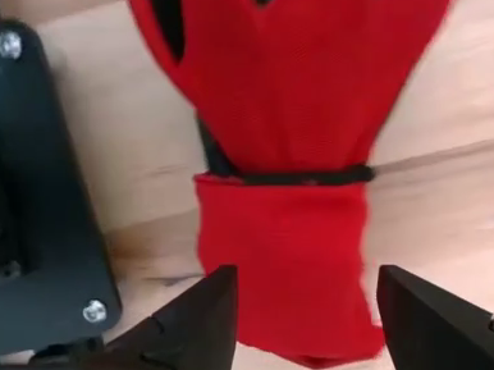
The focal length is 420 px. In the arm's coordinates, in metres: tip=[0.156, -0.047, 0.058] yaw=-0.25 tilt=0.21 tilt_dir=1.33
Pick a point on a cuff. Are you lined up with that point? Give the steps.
Cuff: pixel (283, 282)
Spot straight below the gripper: (301, 249)
Gap right in the image ≈ -0.007 m
Gap up in the image ≈ -0.013 m
Image right, in the arm's axes = (cos(yaw), sin(yaw)) = (cos(-0.25), sin(-0.25)) = (0.969, -0.247)
Image up, in the arm's axes = (-sin(yaw), cos(yaw)) = (0.247, 0.969)
Move = gap right · image right + gap up · image up = -0.007 · (0.969, -0.247) + (-0.013) · (0.247, 0.969) = (-0.010, -0.011) m
Goal = tip + move = (0.156, -0.047) + (-0.010, -0.011) = (0.146, -0.058) m
Length of the move = √((-0.010)² + (-0.011)²) = 0.015 m
Lined up (within 0.02 m)? 0.015 < 0.02, so yes
